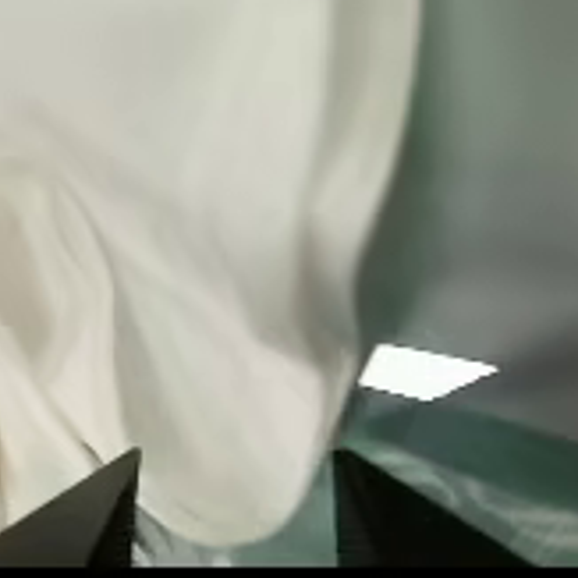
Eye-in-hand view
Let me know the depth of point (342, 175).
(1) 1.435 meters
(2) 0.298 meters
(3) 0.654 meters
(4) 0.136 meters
(4) 0.136 meters
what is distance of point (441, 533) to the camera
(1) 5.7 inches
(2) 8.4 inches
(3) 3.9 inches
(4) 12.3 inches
(1) 5.7 inches
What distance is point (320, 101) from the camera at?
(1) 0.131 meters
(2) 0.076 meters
(1) 0.131 meters
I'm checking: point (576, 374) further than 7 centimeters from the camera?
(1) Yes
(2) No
(1) Yes
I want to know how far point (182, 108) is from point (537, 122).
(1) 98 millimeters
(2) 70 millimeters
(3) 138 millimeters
(2) 70 millimeters
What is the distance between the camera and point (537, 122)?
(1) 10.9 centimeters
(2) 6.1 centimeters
(1) 10.9 centimeters
